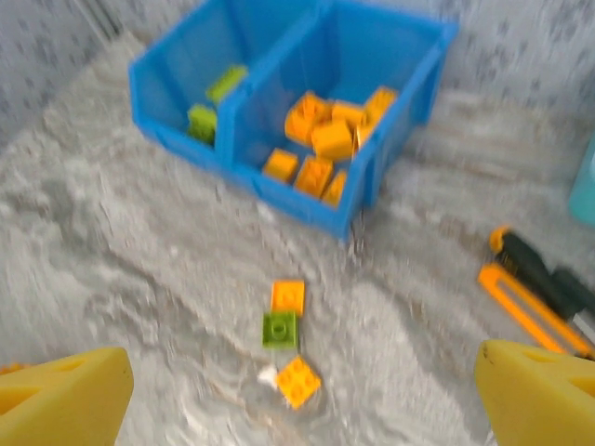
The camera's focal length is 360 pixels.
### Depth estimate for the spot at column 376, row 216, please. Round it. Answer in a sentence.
I'd estimate 16 in.

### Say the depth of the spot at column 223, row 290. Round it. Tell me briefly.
15 in from the camera.

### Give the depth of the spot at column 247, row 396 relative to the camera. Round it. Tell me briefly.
Looks like 13 in.

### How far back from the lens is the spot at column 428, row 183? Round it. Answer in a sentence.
That's 16 in.

